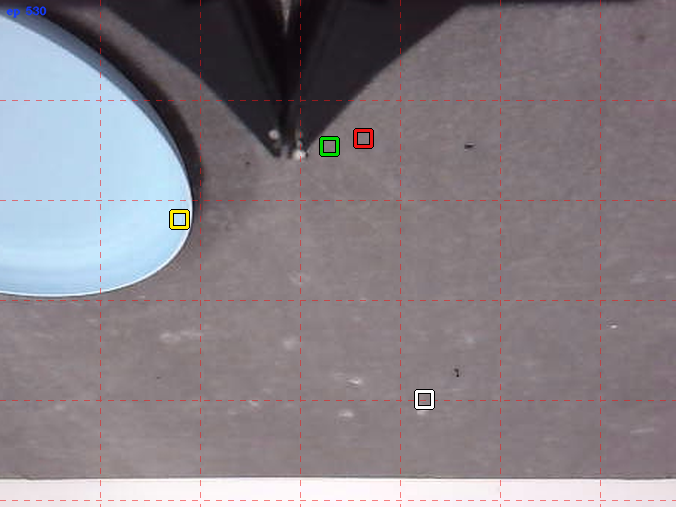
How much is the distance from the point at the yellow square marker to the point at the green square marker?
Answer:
3.2 inches.
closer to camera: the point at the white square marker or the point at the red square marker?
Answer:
The point at the red square marker.
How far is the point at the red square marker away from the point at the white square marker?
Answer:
12.4 inches.
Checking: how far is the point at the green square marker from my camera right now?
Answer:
12.1 inches.
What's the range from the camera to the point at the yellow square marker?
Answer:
12.8 inches.
